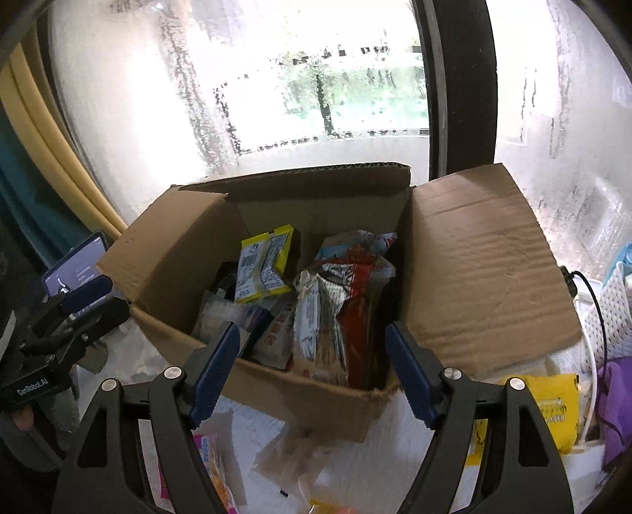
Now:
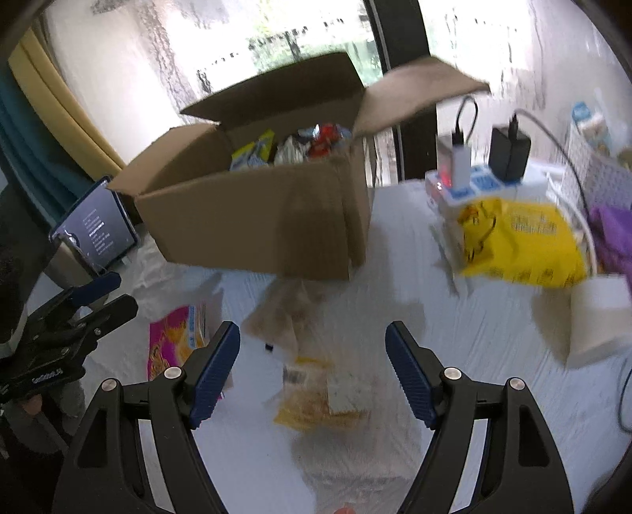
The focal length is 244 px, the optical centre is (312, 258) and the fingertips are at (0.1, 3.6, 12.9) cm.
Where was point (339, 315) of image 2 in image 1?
[348, 466]
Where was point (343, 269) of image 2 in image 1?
[358, 430]
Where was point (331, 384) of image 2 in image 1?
out of view
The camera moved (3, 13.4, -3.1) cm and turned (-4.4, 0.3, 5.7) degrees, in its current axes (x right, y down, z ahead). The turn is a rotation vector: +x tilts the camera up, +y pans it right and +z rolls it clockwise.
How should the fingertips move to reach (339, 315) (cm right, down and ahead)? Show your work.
Match in image 1: (348, 466)
Lens distortion: too large to triangulate
Depth ≈ 21.9 cm
Right of the camera = (x − centre x) × depth ÷ focal length = (339 − 312) × 21.9 ÷ 244 = 2.4 cm
Down from the camera = (y − centre y) × depth ÷ focal length = (315 − 258) × 21.9 ÷ 244 = 5.1 cm
From the fingertips = (right, down, depth) − fingertips = (2.4, 5.1, 21.9) − (0.1, 3.6, 12.9) = (2.3, 1.5, 9.0) cm
Would closing now pinch that exact spot? no
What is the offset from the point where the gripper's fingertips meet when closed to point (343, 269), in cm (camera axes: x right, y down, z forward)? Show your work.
Match in image 1: (358, 430)
Lens distortion: too large to triangulate
Depth ≈ 21.5 cm
Right of the camera = (x − centre x) × depth ÷ focal length = (343 − 312) × 21.5 ÷ 244 = 2.7 cm
Down from the camera = (y − centre y) × depth ÷ focal length = (269 − 258) × 21.5 ÷ 244 = 1.0 cm
From the fingertips = (right, down, depth) − fingertips = (2.7, 1.0, 21.5) − (0.1, 3.6, 12.9) = (2.6, -2.6, 8.6) cm
Would closing now pinch that exact spot? no
